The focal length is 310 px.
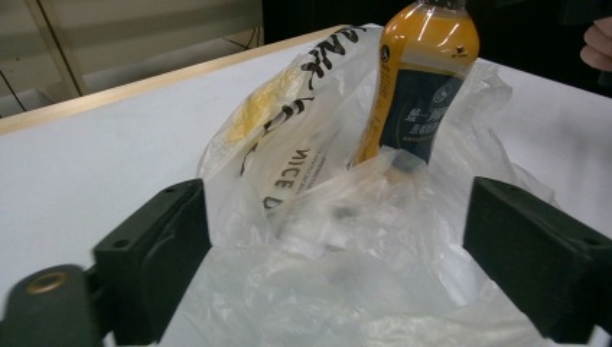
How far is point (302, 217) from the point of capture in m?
0.23

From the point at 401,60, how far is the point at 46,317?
0.633 feet

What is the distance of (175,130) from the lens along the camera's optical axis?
0.31 meters

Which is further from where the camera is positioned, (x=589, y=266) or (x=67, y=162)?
(x=67, y=162)

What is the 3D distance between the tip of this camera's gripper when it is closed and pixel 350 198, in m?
0.12

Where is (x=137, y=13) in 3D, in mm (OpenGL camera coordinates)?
(-749, 711, -1382)

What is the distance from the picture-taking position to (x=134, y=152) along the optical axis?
282 mm

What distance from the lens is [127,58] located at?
56.53 inches

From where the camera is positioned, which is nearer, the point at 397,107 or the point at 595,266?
the point at 595,266

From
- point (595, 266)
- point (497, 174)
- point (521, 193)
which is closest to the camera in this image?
point (595, 266)

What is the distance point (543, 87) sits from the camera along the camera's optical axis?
46.1 cm

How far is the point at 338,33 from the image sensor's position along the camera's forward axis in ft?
0.81

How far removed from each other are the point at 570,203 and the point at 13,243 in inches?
17.43

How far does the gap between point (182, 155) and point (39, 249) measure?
122 millimetres

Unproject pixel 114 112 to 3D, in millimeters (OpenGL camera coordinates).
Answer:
(-200, 64, -325)

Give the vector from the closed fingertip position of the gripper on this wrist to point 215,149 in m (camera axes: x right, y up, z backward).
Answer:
(-0.060, 0.021, -0.062)

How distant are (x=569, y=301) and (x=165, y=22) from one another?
5.813ft

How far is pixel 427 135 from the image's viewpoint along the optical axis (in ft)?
0.73

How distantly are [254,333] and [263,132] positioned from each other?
0.376 feet

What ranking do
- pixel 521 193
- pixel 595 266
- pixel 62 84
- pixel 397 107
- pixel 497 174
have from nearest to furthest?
1. pixel 595 266
2. pixel 521 193
3. pixel 397 107
4. pixel 497 174
5. pixel 62 84

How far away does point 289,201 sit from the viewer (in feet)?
0.79

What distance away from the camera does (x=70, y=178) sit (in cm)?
25.2

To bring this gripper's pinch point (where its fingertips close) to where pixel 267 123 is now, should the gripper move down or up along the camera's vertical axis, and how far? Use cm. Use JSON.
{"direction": "up", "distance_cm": 3.6}

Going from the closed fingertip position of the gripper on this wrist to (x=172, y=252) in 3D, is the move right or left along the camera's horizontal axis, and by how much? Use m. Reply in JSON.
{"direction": "left", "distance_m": 0.040}

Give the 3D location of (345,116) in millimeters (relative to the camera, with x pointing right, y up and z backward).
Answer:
(38, 55, -301)

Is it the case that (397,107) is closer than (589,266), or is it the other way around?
(589,266)

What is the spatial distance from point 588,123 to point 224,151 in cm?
46.0
